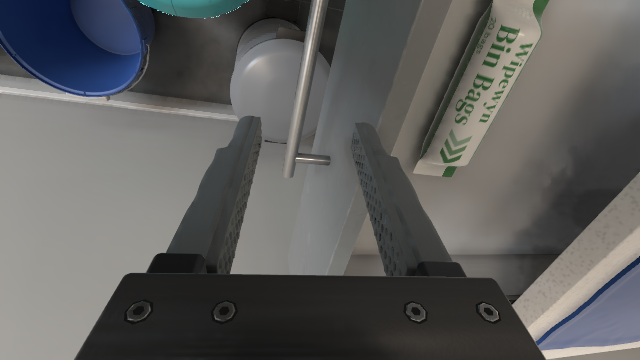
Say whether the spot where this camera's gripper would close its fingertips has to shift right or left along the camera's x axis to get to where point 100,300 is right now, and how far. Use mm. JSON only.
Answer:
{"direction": "left", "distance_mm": 302}

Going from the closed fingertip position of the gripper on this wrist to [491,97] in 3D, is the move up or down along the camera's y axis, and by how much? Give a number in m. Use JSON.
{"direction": "up", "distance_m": 0.047}

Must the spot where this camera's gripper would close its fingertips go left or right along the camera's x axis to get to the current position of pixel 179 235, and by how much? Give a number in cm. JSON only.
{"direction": "left", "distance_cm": 3.2}

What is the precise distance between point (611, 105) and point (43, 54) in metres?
1.089

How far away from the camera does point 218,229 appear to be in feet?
0.286

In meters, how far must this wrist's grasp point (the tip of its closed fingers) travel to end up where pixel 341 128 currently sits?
0.099

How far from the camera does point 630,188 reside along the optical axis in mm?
270

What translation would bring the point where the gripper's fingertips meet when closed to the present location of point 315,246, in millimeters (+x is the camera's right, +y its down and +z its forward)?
(2, 97, 147)

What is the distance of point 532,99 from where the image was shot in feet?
1.100

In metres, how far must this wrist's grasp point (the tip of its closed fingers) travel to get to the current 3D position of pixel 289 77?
0.522

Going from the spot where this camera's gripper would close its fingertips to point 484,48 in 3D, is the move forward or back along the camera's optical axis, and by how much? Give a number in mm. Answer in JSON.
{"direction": "forward", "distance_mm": 85}

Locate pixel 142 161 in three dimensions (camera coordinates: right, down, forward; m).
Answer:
(-0.418, -0.044, 0.696)

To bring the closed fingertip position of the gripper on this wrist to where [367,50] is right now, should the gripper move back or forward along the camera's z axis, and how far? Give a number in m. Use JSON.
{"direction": "forward", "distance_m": 0.050}

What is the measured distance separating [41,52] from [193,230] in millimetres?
929

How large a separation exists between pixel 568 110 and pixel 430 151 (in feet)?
0.640

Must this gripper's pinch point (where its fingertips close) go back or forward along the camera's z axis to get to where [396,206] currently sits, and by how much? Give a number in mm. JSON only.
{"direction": "back", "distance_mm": 63}

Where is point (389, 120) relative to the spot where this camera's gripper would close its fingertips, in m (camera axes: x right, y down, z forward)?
(0.052, -0.012, 0.025)

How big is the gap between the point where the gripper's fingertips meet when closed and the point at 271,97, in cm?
53.0

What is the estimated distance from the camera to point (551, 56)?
308 millimetres

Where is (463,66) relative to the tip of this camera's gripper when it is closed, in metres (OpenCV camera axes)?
(0.139, -0.078, 0.105)
